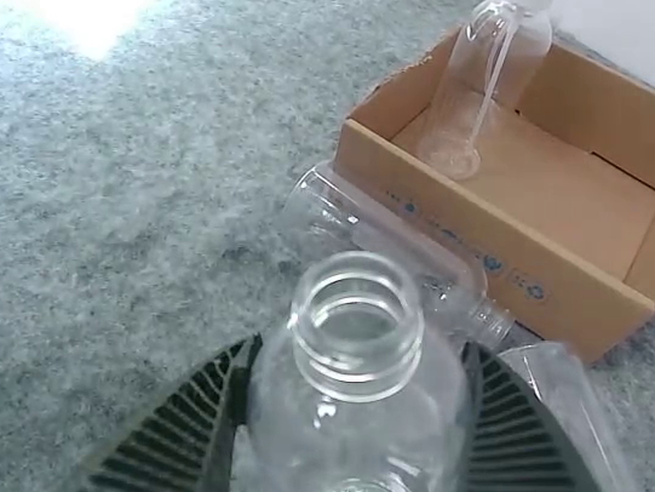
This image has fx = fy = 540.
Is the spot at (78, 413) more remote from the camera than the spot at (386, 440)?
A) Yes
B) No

A

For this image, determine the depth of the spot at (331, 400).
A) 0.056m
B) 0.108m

B

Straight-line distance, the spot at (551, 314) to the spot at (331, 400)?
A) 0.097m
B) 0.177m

B

